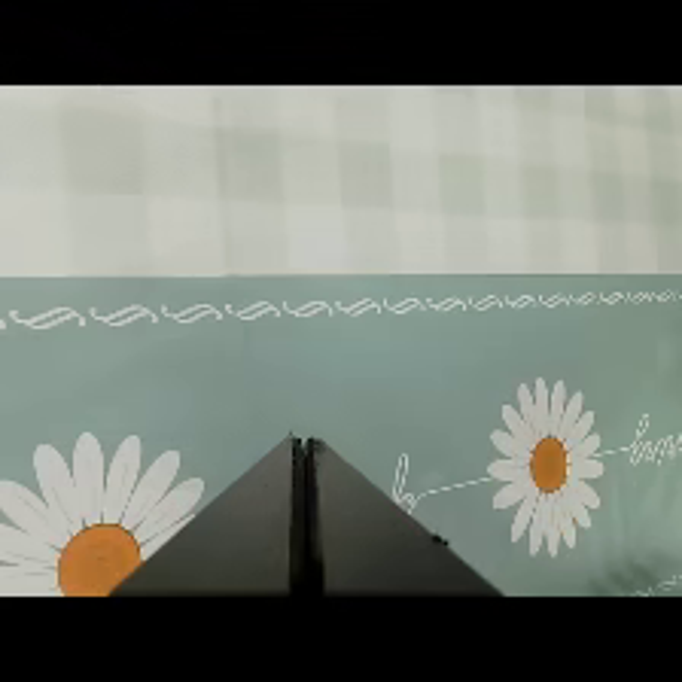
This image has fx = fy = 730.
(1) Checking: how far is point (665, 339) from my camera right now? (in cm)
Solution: 59.0 cm
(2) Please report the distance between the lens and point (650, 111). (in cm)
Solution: 59.6 cm
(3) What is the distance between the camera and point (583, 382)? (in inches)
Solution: 20.8 in
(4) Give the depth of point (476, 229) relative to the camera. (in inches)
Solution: 18.8 in
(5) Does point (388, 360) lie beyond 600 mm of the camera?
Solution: Nope
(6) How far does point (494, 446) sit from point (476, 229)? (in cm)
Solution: 14.1 cm
